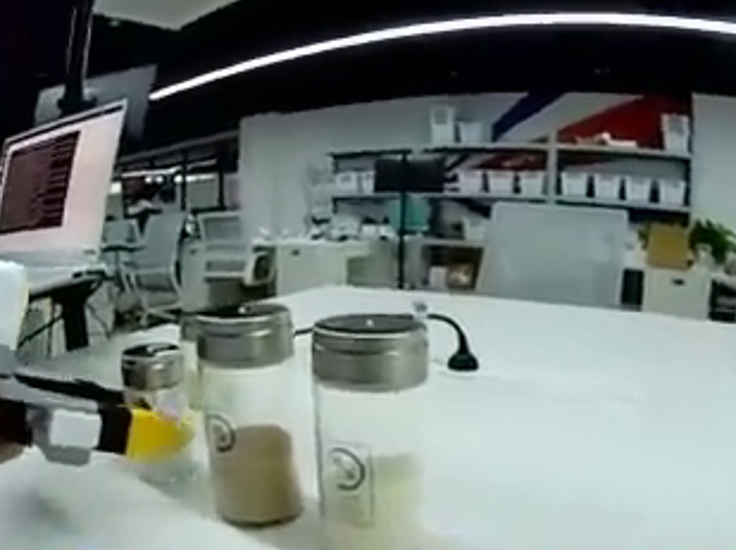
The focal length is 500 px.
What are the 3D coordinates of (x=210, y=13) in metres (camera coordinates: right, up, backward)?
(-1.177, 1.977, -3.258)

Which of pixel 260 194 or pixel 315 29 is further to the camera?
pixel 260 194

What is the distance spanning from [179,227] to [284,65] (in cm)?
315.0

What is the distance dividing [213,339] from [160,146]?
6.23 m

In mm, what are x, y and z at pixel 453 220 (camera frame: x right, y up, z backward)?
(936, 617, -5496)

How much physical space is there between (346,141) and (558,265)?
452.4 cm

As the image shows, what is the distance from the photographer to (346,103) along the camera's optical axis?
567.8 cm

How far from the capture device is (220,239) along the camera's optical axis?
398.8 centimetres

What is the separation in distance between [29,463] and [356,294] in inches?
35.95

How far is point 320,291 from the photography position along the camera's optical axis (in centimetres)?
122.7

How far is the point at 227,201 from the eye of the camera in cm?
577.1

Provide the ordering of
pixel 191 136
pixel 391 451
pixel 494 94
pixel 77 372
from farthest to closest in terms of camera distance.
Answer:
pixel 191 136, pixel 494 94, pixel 77 372, pixel 391 451

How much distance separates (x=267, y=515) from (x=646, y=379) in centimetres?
47.0

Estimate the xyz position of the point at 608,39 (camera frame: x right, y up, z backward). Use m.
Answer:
(2.342, 2.487, -4.288)

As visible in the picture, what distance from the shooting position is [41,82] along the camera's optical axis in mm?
3771

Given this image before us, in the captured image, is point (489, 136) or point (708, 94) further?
point (489, 136)

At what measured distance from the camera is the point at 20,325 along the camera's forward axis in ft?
0.77

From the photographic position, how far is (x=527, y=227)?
155.5 cm

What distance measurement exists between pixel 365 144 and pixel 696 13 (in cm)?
373.6

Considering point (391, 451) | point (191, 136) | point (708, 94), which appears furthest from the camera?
point (191, 136)

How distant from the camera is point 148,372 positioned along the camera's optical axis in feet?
0.97

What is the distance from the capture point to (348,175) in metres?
5.55

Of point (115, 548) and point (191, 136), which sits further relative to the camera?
point (191, 136)
